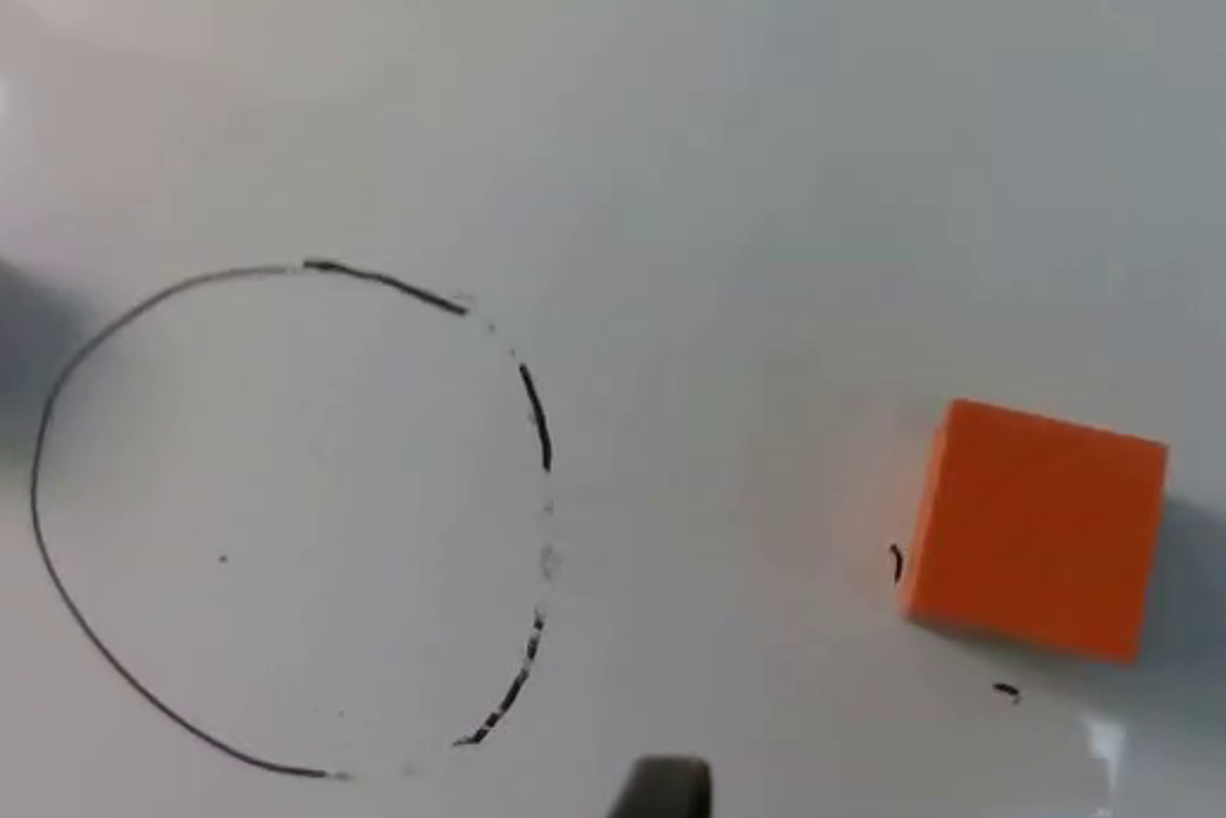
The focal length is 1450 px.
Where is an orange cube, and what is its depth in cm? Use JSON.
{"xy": [1041, 506], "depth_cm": 30.8}
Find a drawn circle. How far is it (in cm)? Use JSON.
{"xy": [294, 459], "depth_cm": 37.5}
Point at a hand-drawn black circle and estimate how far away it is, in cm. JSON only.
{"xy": [416, 292], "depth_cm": 38.0}
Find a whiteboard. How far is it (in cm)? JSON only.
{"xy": [788, 153], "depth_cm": 38.1}
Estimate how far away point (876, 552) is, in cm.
36.2
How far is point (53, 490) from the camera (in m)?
0.38
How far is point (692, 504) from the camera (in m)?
0.37
